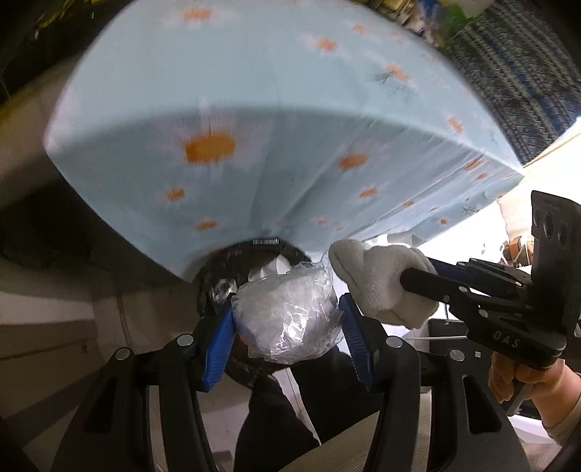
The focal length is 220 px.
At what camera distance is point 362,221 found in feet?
1.242

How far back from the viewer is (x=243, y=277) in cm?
48.4

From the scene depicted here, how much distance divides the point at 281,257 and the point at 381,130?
365 mm

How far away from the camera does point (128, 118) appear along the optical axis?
0.060 metres

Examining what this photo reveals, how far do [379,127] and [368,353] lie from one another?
0.393 ft

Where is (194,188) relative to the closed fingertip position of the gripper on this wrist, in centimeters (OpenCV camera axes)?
(-6.3, -7.0, 0.3)

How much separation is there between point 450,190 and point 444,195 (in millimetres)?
38

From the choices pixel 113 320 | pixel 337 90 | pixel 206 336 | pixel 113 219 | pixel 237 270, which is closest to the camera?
pixel 206 336

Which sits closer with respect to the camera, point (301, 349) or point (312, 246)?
point (301, 349)

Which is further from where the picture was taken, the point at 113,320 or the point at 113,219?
the point at 113,320

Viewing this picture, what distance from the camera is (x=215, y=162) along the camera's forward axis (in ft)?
0.369

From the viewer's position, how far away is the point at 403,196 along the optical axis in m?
0.283

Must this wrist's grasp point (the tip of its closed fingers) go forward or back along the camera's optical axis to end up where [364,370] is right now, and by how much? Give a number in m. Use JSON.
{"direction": "back", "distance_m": 0.061}

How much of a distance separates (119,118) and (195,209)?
11.4 centimetres

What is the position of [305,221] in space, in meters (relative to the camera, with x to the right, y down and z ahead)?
(0.020, -0.030, 0.320)

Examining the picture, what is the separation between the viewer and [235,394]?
77.8cm

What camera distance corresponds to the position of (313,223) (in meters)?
0.337

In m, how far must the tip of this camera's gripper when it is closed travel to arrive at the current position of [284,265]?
0.327

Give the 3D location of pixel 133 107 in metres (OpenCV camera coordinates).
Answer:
(-0.063, -0.054, 0.061)

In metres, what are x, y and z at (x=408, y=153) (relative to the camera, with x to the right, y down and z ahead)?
(0.095, -0.073, 0.155)

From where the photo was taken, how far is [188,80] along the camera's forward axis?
0.072 metres

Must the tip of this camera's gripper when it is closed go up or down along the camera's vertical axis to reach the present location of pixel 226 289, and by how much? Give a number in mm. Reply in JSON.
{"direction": "down", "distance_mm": 53}

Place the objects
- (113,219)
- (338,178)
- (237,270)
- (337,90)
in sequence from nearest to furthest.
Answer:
1. (337,90)
2. (113,219)
3. (338,178)
4. (237,270)

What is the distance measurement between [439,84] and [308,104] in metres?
0.262

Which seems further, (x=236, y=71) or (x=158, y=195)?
(x=158, y=195)

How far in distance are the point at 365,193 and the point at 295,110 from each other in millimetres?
172

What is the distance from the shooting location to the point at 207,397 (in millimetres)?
735
